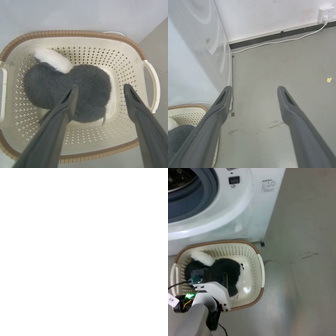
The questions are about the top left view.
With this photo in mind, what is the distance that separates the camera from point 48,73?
0.872ft

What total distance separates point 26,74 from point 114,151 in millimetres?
244

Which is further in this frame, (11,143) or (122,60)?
(122,60)

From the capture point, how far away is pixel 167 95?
0.381 m

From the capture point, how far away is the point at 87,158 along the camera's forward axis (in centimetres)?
19.6

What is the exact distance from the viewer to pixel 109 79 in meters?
0.286

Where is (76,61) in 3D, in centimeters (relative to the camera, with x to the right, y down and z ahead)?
(-2.2, -6.8, 34.7)

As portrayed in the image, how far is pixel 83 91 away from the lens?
0.797 feet

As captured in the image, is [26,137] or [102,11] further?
[26,137]

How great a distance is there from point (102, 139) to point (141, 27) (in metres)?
0.266

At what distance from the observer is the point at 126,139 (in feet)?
0.721

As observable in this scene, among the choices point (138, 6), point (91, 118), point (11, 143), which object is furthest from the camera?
point (91, 118)

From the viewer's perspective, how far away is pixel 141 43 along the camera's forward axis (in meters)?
0.408

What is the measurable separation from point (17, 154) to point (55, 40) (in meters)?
0.217

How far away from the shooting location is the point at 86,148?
0.217 metres

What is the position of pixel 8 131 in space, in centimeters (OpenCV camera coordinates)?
(-13.2, 8.3, 22.1)

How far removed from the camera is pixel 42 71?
0.881 ft

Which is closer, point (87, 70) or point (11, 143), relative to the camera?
point (11, 143)

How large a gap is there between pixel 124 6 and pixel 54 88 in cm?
20.8

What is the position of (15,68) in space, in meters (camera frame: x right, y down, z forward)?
(-0.140, -0.033, 0.258)

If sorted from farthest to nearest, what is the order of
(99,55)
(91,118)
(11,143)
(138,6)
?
(99,55)
(91,118)
(11,143)
(138,6)

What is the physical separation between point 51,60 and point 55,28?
2.63 inches

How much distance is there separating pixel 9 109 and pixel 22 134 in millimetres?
55
